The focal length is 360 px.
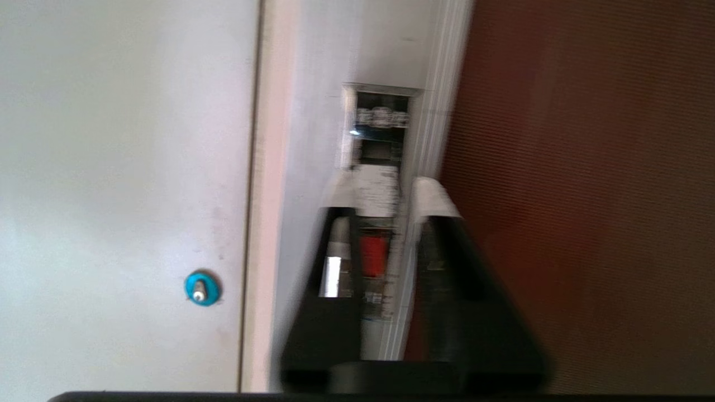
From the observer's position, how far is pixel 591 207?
218 millimetres

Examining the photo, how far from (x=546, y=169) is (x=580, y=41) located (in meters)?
0.071

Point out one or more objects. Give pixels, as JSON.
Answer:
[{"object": "red latch", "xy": [373, 254]}]

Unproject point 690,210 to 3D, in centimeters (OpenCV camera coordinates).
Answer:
(19.8, 0.4, 21.3)

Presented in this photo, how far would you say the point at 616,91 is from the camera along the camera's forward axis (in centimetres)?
19.9

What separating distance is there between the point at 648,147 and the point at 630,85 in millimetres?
38

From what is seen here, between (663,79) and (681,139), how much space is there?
0.036m

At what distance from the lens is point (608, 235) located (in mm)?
219

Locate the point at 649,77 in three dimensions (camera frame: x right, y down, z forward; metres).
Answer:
(0.160, -0.069, 0.195)

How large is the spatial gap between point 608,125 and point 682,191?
2.42 inches

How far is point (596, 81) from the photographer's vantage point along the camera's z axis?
19.8 centimetres

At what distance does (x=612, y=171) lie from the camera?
0.211 meters

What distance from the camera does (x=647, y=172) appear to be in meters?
0.209

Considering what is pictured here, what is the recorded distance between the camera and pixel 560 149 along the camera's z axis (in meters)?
0.210

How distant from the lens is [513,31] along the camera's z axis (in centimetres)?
19.5
